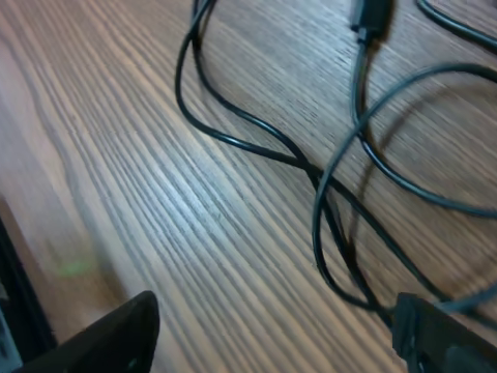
Q1. Are my finger tips less than 0.038 m off from the crossing at 321,187? Reply YES or NO.
A1. NO.

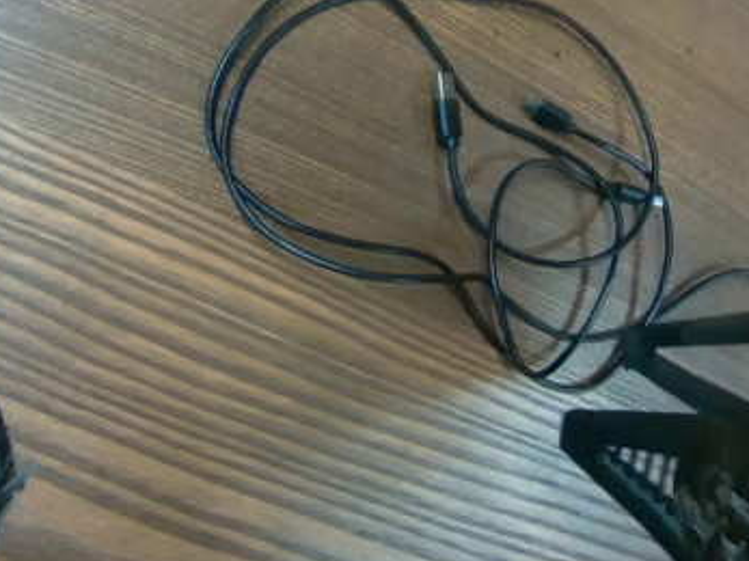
Q2. Are my finger tips less than 0.1 m off from the connector plug at 443,113? Reply YES or NO.
A2. NO.

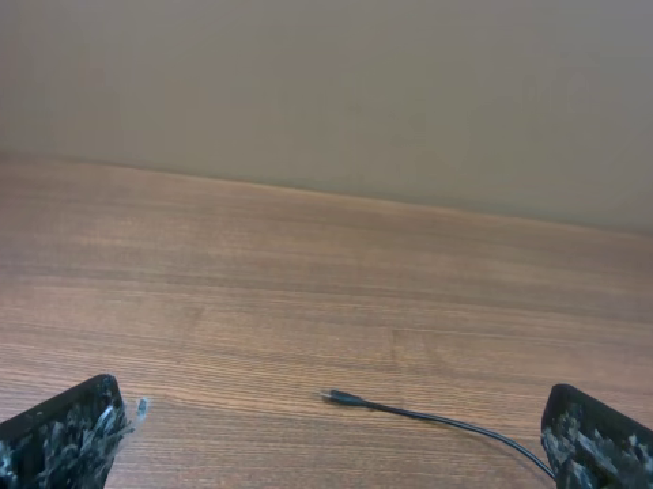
Q3. Are my finger tips less than 0.3 m off from the plug at 338,398? Reply YES or NO.
A3. YES.

